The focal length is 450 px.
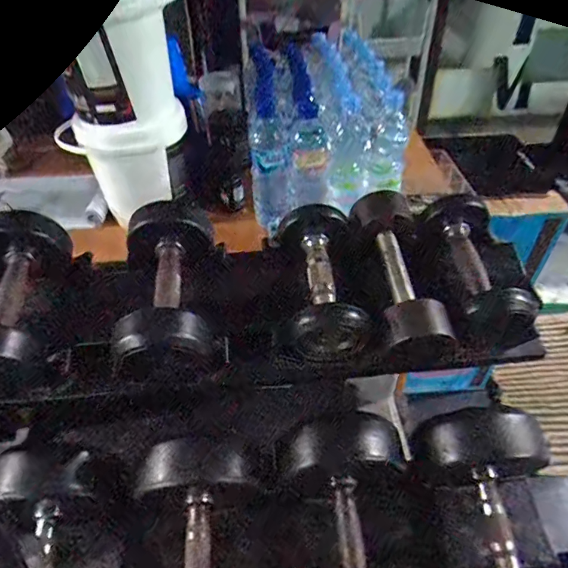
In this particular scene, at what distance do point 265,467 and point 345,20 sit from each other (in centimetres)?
201.6

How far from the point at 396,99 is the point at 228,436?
59.5 cm

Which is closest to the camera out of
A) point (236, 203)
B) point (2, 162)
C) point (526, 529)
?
point (526, 529)

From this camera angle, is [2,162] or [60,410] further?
[2,162]

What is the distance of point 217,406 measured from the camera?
641 millimetres

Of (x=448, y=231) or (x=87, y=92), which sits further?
(x=87, y=92)

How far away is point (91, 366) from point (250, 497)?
29.0 centimetres

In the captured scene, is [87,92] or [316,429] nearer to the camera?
[316,429]

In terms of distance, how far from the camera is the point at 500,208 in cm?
105.4

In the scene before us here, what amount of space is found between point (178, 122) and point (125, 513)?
66.4cm

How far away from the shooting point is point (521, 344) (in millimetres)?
616

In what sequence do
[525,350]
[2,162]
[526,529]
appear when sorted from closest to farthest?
[525,350] < [526,529] < [2,162]

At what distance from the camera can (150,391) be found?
648 mm

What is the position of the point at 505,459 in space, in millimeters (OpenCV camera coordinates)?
(308, 244, 630)

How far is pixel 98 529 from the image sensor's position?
0.660 meters

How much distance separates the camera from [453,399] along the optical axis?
156.8 cm

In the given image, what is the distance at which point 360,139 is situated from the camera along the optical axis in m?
0.794

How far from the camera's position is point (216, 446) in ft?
2.104

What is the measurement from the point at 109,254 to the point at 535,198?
3.041 feet

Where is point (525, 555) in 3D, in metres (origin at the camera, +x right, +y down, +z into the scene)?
(0.377, 0.423, 0.705)

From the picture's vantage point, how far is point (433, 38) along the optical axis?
7.459 ft

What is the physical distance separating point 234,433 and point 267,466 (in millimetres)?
67

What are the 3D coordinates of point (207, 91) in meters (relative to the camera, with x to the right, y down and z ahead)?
(-0.195, -0.488, 1.147)
